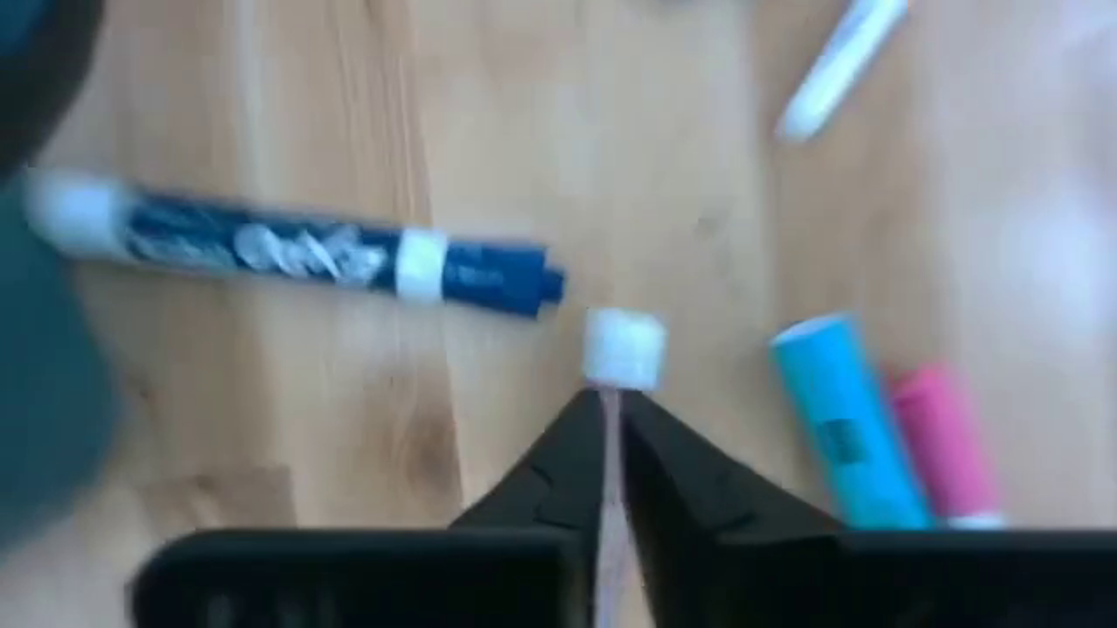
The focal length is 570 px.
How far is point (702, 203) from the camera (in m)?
0.149
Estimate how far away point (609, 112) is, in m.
0.149
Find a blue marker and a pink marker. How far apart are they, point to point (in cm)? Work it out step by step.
Blue marker: at (824, 365), depth ≈ 13.2 cm
Pink marker: at (929, 400), depth ≈ 13.9 cm
Offset across the image ≈ 3.1 cm
Depth offset = 13.9 − 13.2 = 0.7 cm
Total distance = √(offset across the image² + depth offset²) = √(3.1² + 0.7²) = 3.2 cm
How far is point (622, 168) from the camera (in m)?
0.149
